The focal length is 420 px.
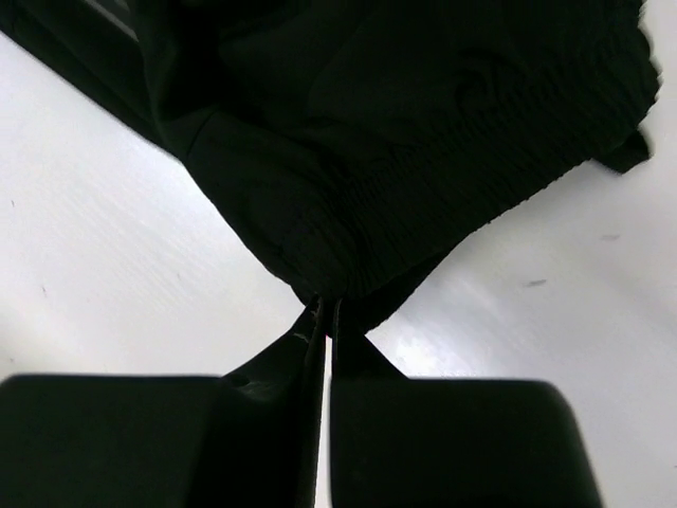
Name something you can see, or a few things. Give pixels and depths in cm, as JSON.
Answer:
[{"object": "ribbed waistband", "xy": [423, 159], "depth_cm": 15.7}]

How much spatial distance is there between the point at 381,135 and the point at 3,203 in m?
0.237

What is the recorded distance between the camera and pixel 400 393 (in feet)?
0.109

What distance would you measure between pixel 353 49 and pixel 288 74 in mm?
32

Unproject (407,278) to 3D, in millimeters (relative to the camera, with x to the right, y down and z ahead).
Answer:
(26, 12, 181)

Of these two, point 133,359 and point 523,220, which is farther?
point 133,359

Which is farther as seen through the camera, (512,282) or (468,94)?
(512,282)

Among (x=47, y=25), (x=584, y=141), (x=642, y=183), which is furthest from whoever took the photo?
(x=47, y=25)

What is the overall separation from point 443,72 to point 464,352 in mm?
134

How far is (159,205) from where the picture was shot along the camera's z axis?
0.224m

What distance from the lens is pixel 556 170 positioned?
151 mm

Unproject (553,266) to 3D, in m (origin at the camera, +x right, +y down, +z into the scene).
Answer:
(0.094, 0.007, 0.188)

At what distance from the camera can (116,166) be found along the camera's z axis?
22.2 centimetres

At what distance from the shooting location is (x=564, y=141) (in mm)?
148

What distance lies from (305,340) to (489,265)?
0.122m

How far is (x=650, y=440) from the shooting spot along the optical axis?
204 millimetres

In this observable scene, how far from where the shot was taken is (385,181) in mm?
160

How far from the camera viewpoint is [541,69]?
14.8 centimetres
